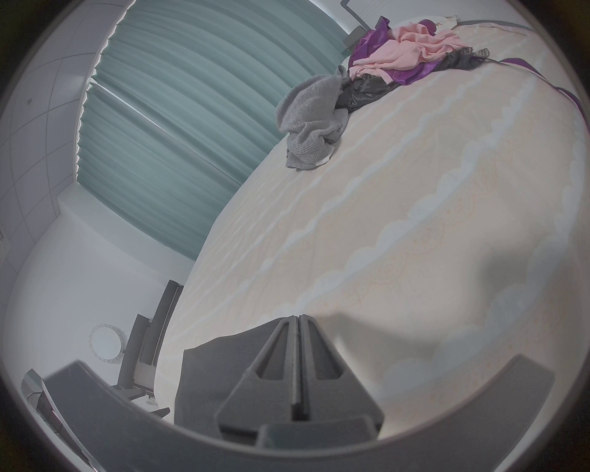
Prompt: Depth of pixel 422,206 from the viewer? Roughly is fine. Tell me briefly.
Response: The depth is 9 cm.

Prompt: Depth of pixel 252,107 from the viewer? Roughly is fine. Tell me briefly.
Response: The depth is 109 cm.

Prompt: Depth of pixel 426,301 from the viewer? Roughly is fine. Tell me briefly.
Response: The depth is 6 cm.

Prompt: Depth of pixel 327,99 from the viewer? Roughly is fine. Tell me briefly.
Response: The depth is 24 cm.

